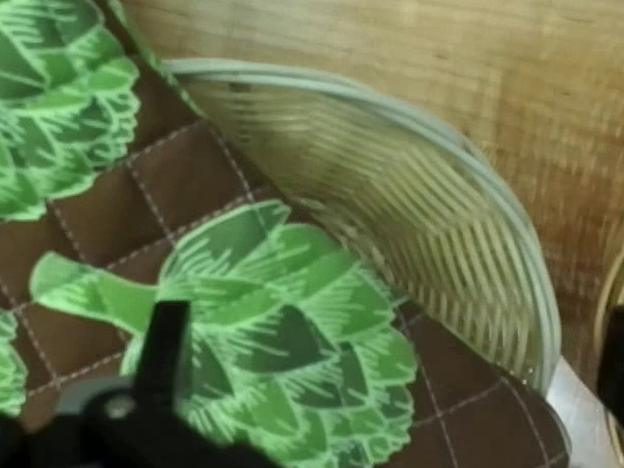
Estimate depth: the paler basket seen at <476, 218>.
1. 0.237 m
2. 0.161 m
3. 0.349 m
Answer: 1
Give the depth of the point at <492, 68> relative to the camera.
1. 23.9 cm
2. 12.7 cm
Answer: 1
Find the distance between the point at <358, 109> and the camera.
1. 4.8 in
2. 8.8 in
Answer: 2
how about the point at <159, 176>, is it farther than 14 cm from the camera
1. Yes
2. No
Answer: 1
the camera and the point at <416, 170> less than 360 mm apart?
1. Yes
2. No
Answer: 1
